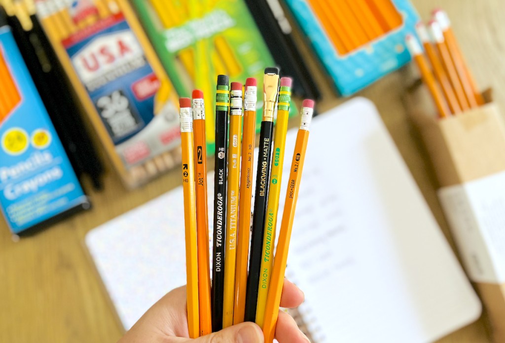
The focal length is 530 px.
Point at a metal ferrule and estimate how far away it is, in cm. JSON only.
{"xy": [270, 95], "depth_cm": 29.4}
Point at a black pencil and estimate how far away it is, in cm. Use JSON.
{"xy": [219, 198], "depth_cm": 30.4}
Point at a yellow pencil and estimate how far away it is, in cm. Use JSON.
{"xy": [274, 196], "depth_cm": 30.1}
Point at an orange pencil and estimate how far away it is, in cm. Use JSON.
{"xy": [245, 198], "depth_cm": 30.3}
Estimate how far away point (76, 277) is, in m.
0.451
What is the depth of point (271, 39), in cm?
48.3
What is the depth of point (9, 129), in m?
0.441
